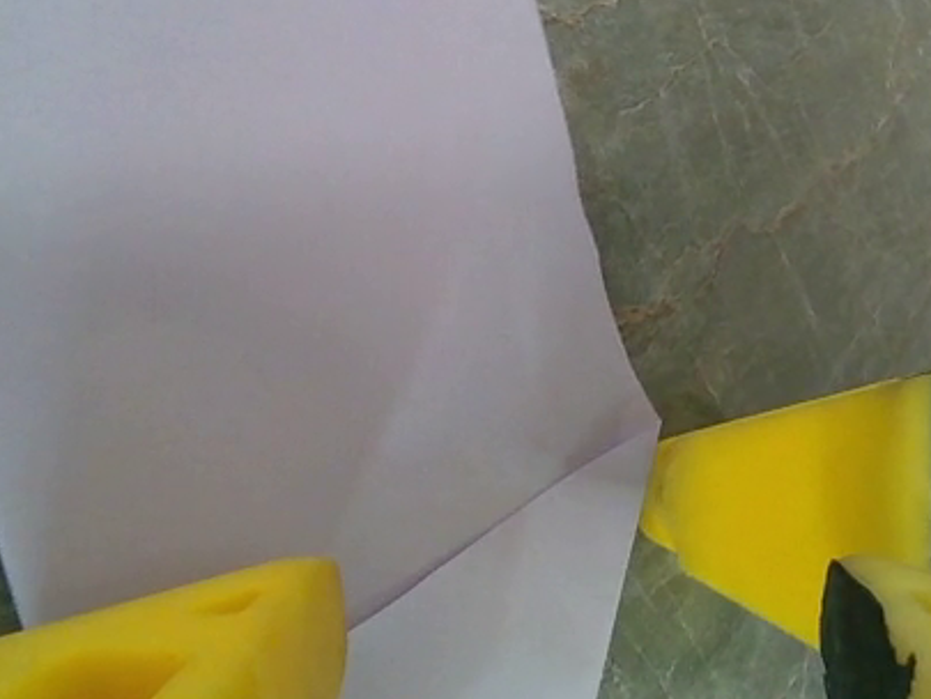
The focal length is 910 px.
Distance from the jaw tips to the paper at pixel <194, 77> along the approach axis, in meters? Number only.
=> 0.037
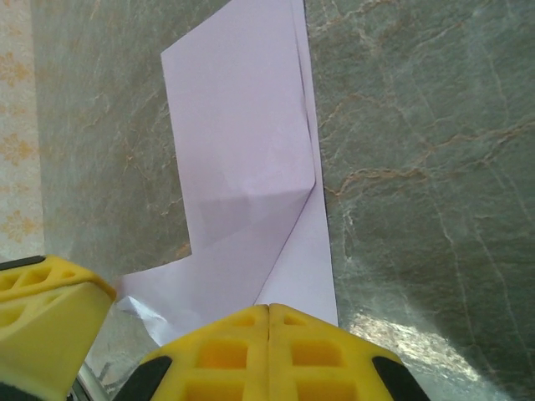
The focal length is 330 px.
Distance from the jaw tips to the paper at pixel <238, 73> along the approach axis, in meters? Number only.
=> 0.096
